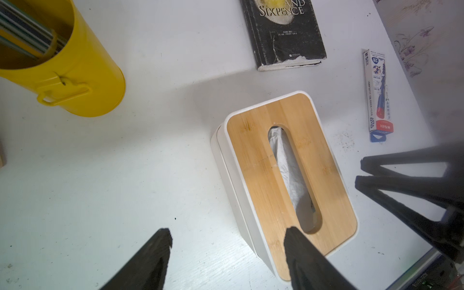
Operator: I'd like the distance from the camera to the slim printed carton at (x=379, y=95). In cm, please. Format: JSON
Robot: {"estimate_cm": 35.9}
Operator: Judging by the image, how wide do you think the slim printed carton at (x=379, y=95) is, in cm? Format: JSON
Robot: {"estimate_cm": 4.5}
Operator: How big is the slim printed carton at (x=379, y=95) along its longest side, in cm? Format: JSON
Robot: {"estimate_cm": 19.7}
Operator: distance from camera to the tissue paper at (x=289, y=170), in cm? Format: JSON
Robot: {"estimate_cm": 21.5}
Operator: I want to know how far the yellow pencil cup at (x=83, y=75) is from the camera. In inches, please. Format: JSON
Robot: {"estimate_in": 6.5}
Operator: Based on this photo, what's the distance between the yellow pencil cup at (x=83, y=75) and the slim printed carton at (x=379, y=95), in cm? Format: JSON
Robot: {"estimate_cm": 52.0}
